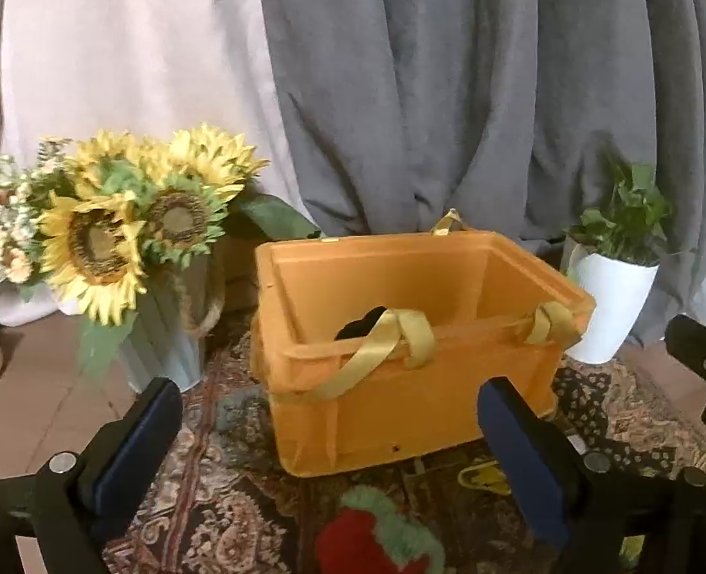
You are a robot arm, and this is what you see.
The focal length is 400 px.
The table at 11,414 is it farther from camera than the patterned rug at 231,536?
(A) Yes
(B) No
A
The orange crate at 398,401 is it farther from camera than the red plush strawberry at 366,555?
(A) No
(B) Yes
B
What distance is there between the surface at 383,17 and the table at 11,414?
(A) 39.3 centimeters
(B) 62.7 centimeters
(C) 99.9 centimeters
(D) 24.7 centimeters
B
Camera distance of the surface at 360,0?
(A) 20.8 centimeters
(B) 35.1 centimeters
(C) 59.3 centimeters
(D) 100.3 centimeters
B
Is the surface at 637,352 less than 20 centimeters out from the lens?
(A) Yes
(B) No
B
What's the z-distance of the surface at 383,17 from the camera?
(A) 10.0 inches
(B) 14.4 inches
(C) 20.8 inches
B
